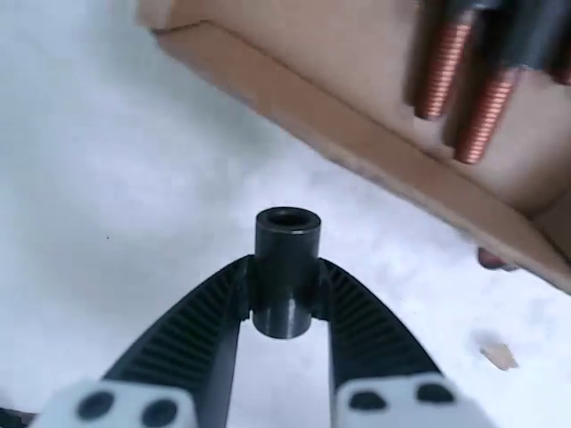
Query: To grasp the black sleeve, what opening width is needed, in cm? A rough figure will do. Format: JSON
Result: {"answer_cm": 2}
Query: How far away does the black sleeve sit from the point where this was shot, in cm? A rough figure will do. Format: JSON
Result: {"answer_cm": 11}
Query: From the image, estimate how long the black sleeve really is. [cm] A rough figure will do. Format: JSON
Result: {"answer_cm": 4}
